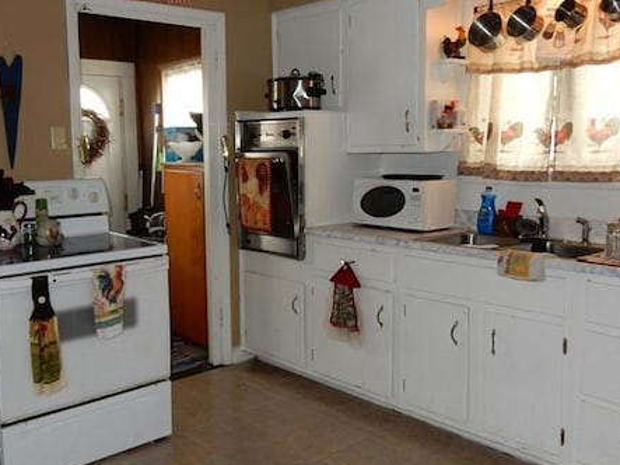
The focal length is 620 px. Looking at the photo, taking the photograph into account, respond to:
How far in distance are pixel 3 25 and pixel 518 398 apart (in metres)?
3.00

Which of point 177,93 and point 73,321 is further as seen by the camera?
point 177,93

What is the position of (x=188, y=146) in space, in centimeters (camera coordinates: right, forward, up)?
(-91, 461, 64)

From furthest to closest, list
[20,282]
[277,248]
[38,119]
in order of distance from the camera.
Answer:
1. [277,248]
2. [38,119]
3. [20,282]

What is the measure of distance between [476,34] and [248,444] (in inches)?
91.1

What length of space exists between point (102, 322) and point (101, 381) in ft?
0.91

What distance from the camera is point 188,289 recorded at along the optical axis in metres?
4.43

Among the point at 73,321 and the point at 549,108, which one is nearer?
the point at 73,321

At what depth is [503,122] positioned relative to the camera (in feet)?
11.0

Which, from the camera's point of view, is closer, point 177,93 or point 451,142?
point 451,142

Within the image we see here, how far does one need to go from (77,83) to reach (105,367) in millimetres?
1532

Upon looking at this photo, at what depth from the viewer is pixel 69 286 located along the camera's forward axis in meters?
2.68

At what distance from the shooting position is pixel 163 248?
2978mm

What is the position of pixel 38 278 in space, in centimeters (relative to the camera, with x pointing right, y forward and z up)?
(-113, 257, -19)

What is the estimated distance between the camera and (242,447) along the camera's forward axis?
9.73 ft

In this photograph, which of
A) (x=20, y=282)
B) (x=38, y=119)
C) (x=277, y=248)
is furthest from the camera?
(x=277, y=248)

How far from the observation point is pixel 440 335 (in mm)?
3022

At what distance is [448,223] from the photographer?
11.3ft

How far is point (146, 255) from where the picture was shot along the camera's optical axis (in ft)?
9.63

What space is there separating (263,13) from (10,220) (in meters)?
2.16

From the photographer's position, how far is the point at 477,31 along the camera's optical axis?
10.3ft

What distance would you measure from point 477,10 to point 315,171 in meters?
1.24

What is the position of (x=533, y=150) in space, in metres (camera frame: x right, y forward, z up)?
(1.16, 3.25, 0.42)
